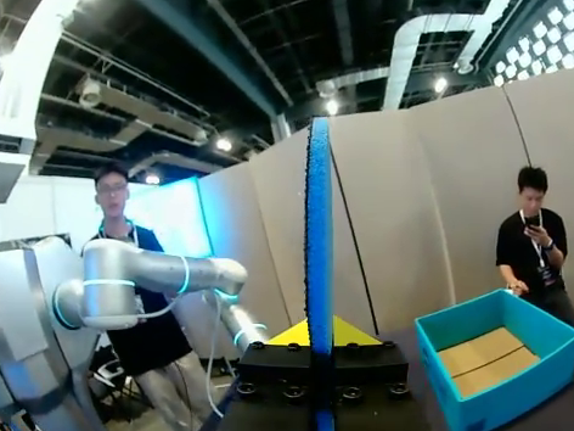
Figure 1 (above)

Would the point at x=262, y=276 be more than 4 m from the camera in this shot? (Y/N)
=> N
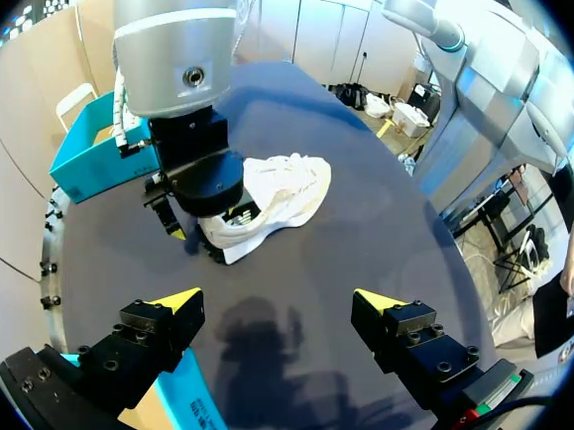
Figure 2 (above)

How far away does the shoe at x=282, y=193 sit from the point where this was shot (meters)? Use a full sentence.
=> The camera sees the shoe at x=282, y=193 at a depth of 0.31 m.
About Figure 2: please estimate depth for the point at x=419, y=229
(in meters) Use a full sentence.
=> The depth of the point at x=419, y=229 is 0.43 m.
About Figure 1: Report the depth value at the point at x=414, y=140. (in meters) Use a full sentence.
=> From the lens, the point at x=414, y=140 is about 1.62 m away.
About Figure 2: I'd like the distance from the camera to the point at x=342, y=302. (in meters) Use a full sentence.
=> Relative to the camera, the point at x=342, y=302 sits at a depth of 0.33 m.
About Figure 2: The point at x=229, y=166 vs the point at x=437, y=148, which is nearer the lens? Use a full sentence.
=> Checking the point at x=229, y=166 against the point at x=437, y=148, the one with less depth is the point at x=229, y=166.
